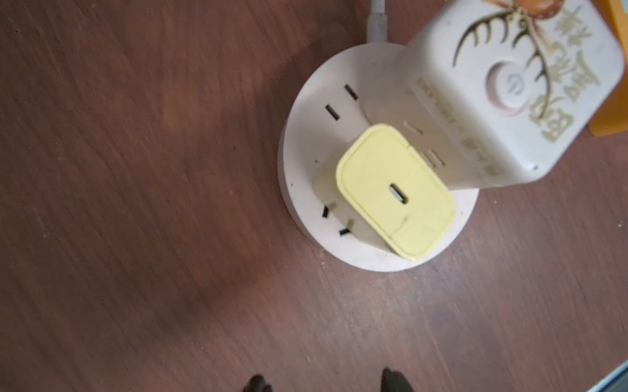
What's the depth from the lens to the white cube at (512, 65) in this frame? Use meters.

approx. 0.091m

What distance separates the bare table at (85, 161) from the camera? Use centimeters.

approx. 15.1cm

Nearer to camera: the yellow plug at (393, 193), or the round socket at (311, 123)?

the yellow plug

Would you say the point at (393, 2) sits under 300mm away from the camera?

yes

